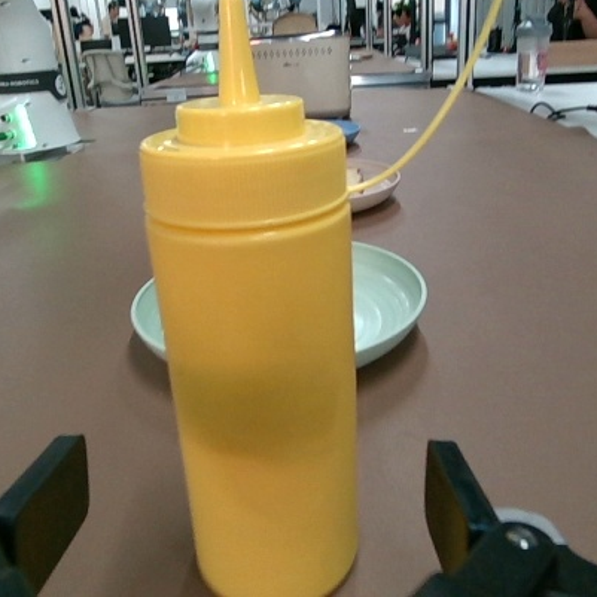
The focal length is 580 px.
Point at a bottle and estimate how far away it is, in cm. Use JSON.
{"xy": [244, 180], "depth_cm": 14.2}
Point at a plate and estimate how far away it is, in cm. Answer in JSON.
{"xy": [390, 292], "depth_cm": 40.9}
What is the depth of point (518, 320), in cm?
38.8
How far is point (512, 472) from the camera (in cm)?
25.7
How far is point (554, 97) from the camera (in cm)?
145.2
